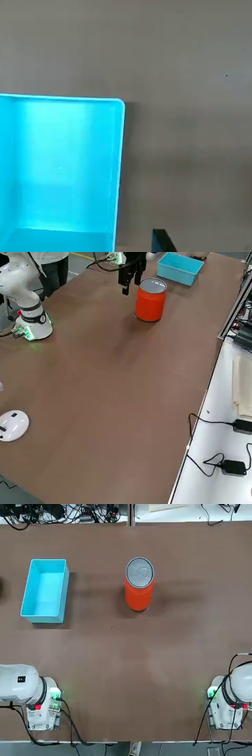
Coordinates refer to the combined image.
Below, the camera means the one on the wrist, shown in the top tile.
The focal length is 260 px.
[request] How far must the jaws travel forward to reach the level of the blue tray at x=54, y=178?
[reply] Roughly 16.8 in.
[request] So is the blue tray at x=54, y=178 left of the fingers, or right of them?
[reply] Left, no doubt.
